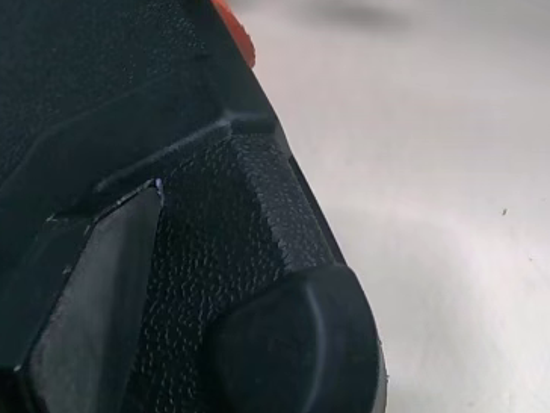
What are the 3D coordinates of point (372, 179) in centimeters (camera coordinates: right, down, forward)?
(2.6, -0.7, 16.1)

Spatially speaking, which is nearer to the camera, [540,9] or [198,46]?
[198,46]

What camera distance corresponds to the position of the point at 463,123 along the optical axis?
0.541 feet

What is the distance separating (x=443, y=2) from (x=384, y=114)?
45 mm

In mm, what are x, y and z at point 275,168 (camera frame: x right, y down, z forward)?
(0, -7, 105)

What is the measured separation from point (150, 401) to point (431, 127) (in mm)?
109

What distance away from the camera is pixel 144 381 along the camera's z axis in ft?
0.31

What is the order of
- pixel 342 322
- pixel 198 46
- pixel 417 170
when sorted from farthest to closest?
pixel 417 170, pixel 198 46, pixel 342 322

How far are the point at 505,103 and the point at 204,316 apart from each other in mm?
114

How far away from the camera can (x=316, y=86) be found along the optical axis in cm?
17.4

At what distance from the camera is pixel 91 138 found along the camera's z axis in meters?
0.11

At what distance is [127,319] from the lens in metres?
0.09

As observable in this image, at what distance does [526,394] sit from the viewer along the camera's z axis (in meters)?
0.14

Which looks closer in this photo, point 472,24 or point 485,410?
point 485,410

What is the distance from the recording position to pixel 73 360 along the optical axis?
71 millimetres

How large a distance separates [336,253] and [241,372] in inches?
1.07

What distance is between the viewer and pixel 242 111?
108mm

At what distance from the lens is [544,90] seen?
0.545ft

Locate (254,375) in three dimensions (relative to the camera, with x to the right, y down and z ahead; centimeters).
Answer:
(-0.3, 2.4, 8.9)

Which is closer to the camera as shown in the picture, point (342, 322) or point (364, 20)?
point (342, 322)

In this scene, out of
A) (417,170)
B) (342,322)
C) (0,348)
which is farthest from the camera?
(417,170)
